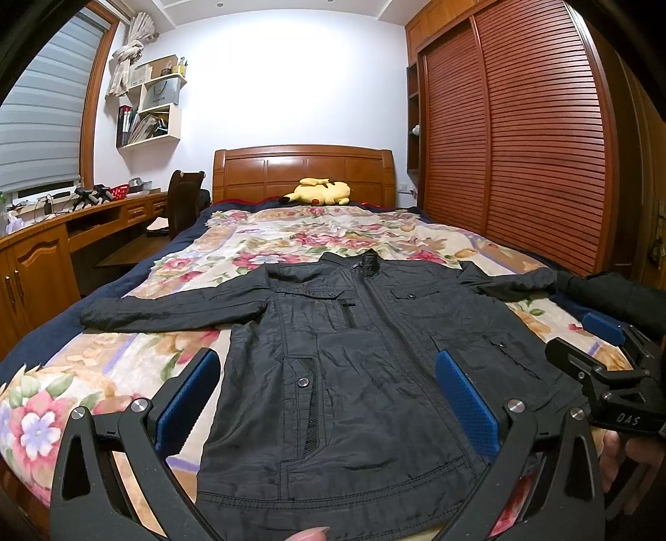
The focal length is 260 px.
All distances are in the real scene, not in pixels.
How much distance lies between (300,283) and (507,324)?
419 mm

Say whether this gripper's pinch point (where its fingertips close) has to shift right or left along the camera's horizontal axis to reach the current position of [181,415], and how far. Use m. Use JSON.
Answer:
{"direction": "left", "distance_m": 0.050}

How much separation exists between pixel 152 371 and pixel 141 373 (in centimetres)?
1.8

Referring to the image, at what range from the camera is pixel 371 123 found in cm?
174.8

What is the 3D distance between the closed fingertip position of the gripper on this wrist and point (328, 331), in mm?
273

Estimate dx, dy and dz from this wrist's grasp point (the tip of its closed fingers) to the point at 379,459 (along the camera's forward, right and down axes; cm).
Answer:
(5.3, 4.6, 12.3)

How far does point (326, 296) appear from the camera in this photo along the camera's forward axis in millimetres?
494

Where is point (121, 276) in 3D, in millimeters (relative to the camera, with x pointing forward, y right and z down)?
(956, -1006, -21)

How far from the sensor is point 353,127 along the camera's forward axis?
1.745m

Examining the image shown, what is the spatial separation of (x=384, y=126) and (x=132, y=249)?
198.1cm

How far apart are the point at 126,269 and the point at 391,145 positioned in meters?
2.022

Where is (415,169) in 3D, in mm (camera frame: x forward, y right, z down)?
(1832, 700, -884)

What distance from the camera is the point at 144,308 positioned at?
41.0 cm

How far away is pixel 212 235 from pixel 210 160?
3.174 ft

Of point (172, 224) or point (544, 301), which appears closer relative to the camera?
point (544, 301)

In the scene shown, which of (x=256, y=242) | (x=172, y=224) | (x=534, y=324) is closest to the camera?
(x=534, y=324)

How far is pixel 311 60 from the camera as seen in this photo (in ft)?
4.747

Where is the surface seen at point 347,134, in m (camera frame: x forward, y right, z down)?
(1.758, 0.154, -1.132)

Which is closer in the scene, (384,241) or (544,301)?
(544,301)

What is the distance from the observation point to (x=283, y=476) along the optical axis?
0.168m

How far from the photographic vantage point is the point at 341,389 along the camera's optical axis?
277 millimetres

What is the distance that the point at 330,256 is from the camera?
2.382 feet

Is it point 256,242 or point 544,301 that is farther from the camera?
point 256,242

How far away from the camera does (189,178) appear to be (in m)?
1.188

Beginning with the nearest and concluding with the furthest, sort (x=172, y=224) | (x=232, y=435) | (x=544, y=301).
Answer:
1. (x=232, y=435)
2. (x=544, y=301)
3. (x=172, y=224)

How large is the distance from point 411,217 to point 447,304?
4.000 feet

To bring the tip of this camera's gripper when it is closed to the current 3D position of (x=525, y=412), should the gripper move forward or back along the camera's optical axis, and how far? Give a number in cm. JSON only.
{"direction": "back", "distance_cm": 7.8}
